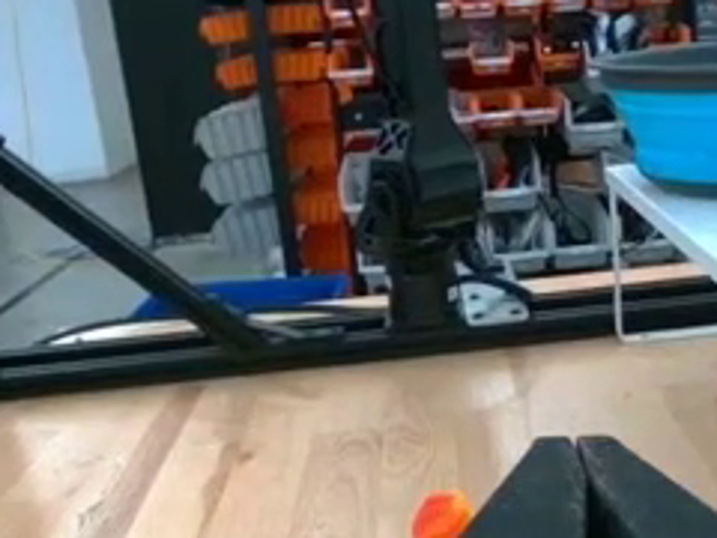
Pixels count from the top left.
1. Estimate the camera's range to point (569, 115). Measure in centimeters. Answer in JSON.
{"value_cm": 225.5}
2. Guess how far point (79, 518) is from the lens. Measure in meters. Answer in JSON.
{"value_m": 0.572}
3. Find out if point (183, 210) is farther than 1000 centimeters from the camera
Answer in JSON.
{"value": false}
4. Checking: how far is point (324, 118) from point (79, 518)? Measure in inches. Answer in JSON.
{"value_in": 85.8}
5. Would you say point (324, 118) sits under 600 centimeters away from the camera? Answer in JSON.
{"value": true}
